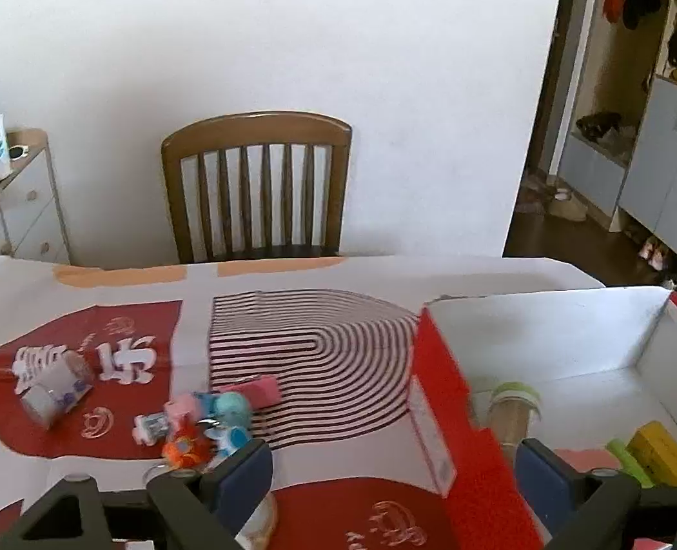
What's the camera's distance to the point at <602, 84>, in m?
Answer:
2.541
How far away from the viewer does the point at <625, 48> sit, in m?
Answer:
2.371
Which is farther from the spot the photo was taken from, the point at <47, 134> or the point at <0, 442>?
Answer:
point at <47, 134>
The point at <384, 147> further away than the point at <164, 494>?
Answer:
Yes.
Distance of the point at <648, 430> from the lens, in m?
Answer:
0.340
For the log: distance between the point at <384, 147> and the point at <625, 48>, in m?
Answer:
2.291
